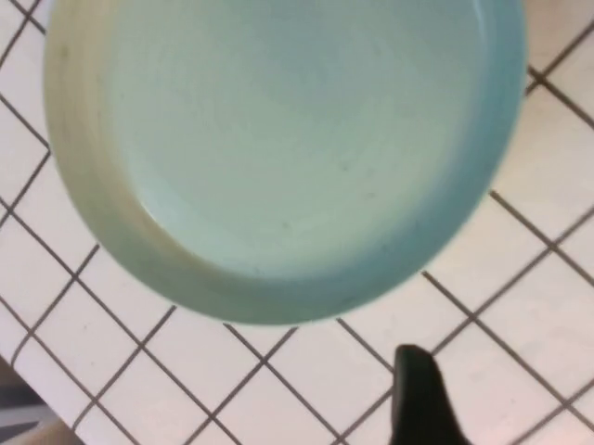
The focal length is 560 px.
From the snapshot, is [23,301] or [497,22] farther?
[23,301]

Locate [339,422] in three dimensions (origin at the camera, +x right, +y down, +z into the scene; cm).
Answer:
(2.7, 10.4, 30.3)

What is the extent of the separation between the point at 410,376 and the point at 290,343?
0.21m

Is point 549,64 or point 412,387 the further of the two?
point 549,64

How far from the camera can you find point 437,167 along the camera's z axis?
0.25 metres

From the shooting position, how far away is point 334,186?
10.85 inches

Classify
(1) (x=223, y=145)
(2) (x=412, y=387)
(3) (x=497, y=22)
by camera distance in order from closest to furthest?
1. (2) (x=412, y=387)
2. (3) (x=497, y=22)
3. (1) (x=223, y=145)

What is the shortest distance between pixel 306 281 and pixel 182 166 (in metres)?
0.09

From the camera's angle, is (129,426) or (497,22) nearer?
(497,22)

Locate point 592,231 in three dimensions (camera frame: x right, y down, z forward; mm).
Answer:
(130, 1, 243)

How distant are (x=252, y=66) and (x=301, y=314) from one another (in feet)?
0.41

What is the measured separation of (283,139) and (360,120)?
0.131 feet

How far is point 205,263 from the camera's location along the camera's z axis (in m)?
0.30

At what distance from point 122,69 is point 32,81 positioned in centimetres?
7.4

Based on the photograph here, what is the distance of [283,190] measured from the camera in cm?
28.5

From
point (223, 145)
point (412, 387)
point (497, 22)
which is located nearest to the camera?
point (412, 387)

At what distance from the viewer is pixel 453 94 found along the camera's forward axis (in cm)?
24.8

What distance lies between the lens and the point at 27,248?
356 mm

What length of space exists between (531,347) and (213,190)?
0.17 m

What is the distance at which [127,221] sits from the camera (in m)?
0.31

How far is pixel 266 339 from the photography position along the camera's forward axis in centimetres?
31.1

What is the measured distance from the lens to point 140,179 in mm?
307

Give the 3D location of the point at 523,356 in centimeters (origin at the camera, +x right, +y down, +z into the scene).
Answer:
(10.9, 5.9, 26.3)
